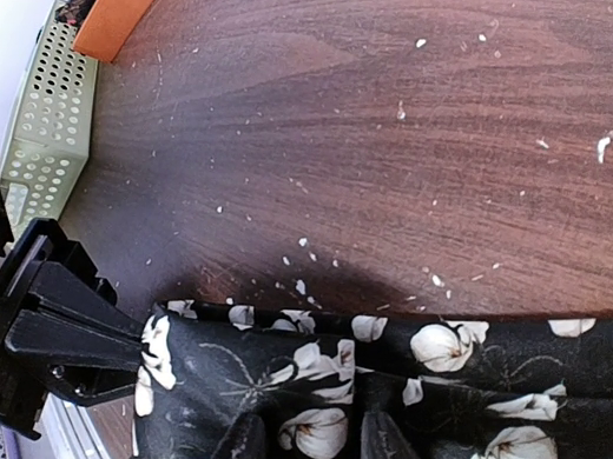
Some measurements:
Q: So how far away from us is the surface at 439,171 in this picture? Measure in centimeters. Round it. Digits only.
A: 11
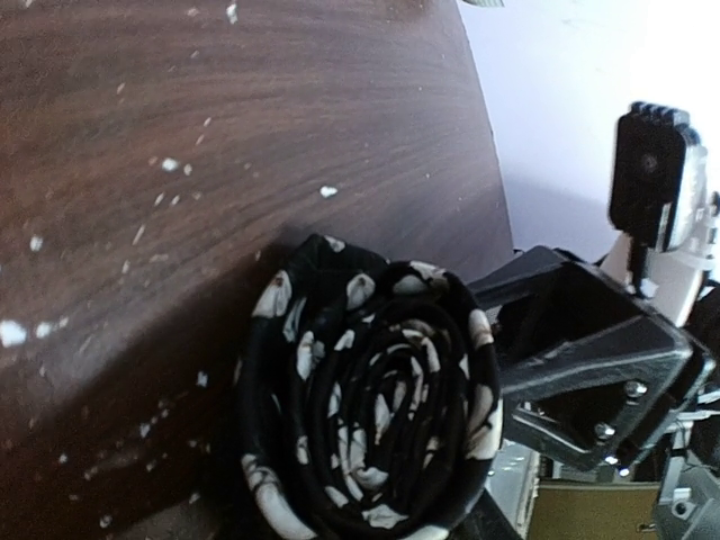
Q: So how far away from us is the surface at 623,169 in this picture? Measure in centimeters. Round it. Digits only.
A: 12
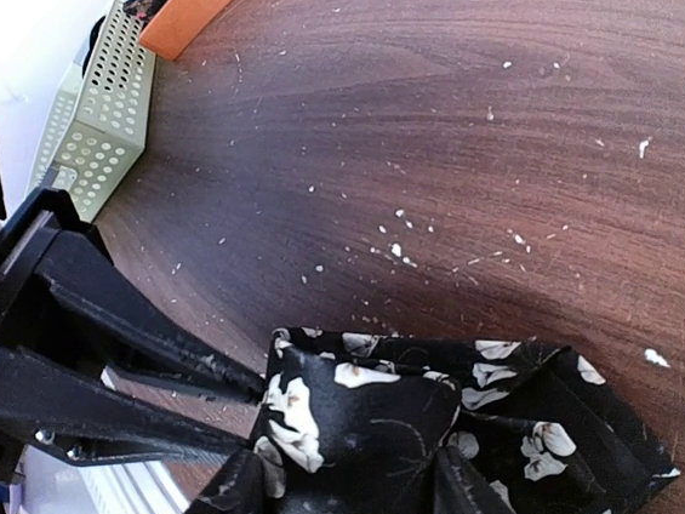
Q: So how far away from us is the surface at 557,258 in this picture? Measure in centimeters. Round it. Digits only.
A: 12
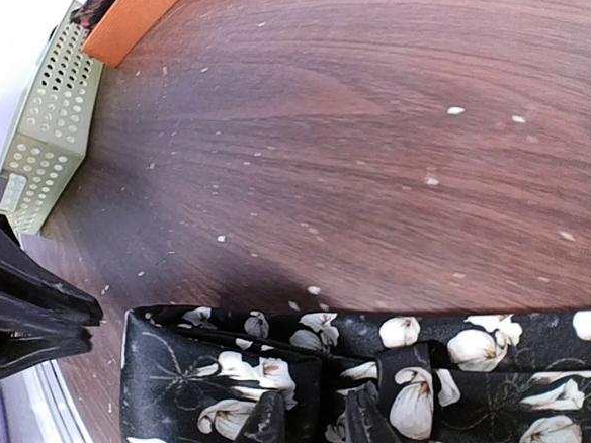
Q: So how far away from us is the surface at 391,375 in this picture? Measure in centimeters. Round it. Digits only.
A: 9
